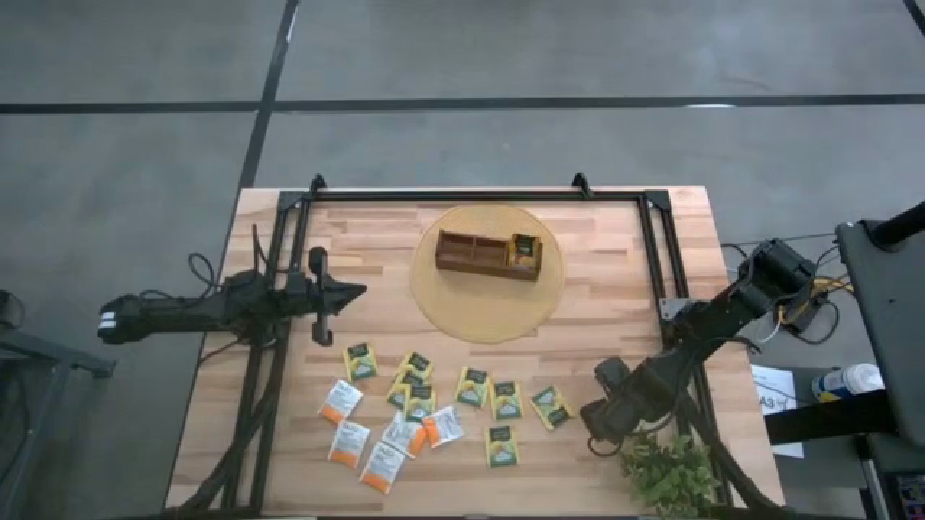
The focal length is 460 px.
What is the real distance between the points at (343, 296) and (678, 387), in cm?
58.4
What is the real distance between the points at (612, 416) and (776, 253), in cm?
35.2
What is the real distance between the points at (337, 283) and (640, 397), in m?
0.565
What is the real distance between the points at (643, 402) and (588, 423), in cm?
14.8
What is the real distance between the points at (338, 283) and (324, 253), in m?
0.077
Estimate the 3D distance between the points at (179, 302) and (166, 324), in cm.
8.0
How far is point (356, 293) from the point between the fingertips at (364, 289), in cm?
1.8
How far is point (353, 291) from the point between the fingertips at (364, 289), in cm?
2.2
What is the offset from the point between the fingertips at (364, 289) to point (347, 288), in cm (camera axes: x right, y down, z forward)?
-3.1, -0.3, -0.7
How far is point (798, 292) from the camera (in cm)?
65.4
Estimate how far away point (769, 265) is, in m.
0.677
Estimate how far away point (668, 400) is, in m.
0.707
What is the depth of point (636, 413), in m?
0.756
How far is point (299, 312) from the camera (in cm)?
85.3
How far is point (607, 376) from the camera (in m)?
0.875
